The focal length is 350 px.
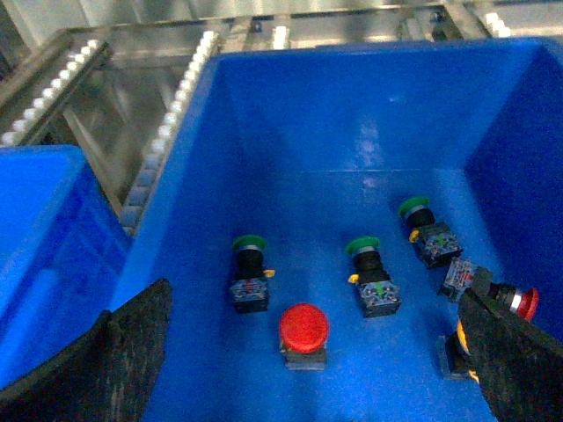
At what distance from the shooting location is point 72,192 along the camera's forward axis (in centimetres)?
27.3

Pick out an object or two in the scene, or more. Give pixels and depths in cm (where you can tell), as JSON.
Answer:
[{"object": "upright red button", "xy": [303, 327], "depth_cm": 29.2}, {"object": "yellow button", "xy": [461, 338]}, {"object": "tipped red button", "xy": [527, 303], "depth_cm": 31.5}]

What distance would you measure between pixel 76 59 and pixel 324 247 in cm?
75.3

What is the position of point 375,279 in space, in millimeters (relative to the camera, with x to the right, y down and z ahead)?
(93, 63, 345)

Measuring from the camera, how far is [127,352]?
0.077 meters

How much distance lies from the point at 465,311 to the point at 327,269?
0.295m

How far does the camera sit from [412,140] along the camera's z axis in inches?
17.64

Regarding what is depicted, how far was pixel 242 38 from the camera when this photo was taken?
777mm

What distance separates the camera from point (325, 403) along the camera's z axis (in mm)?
301

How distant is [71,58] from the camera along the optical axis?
81.8cm

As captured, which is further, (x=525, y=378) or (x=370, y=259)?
(x=370, y=259)

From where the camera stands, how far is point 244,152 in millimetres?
476

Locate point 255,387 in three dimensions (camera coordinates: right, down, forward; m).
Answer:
(-0.023, 0.155, 0.315)

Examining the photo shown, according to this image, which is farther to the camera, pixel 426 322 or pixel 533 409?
pixel 426 322

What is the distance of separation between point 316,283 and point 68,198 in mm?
247

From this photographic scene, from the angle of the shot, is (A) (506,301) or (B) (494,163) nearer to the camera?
(A) (506,301)

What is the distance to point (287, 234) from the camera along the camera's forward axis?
43.1 centimetres

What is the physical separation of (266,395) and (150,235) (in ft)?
0.606
